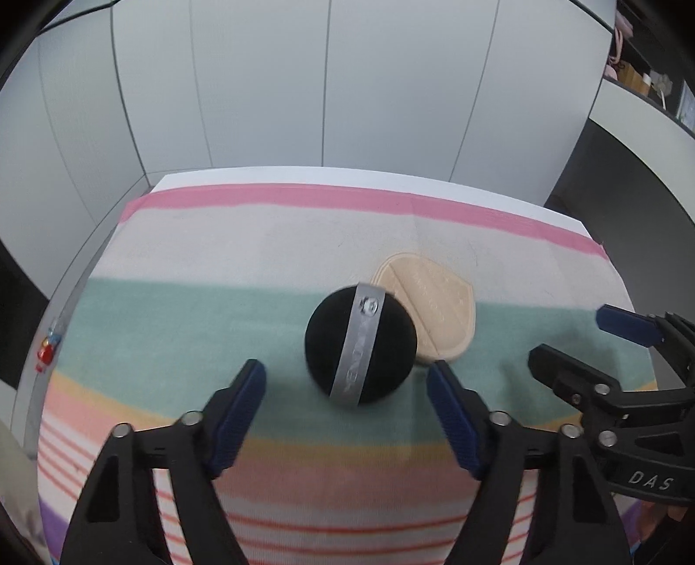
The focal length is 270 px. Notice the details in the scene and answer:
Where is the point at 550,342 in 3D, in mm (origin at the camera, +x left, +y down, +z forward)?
(-143, 40, 145)

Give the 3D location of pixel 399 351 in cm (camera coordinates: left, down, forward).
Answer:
(-2.3, 3.0, 11.2)

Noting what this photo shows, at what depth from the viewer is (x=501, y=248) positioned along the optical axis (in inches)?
7.72

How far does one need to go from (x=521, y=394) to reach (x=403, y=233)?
137 mm

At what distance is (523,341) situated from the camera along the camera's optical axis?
14.5 centimetres

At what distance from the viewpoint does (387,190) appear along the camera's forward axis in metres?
0.225

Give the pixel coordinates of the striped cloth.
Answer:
[181, 322]

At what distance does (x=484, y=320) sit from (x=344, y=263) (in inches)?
3.82

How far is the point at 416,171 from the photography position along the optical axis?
2.910ft

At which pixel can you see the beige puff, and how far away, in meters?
(435, 300), 0.137 meters

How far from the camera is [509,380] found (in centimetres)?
12.9

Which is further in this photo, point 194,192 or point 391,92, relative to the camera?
point 391,92

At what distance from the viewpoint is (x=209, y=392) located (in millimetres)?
113

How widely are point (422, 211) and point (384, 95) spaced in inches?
27.59

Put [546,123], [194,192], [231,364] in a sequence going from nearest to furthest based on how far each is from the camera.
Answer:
1. [231,364]
2. [194,192]
3. [546,123]

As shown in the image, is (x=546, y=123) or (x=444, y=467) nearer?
(x=444, y=467)

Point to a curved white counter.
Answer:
[644, 143]

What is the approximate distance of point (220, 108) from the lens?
73.1 centimetres

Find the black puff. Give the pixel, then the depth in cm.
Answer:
(360, 346), 11.2 cm

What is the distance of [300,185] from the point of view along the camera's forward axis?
0.727 feet

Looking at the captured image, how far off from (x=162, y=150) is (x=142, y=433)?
125.6cm
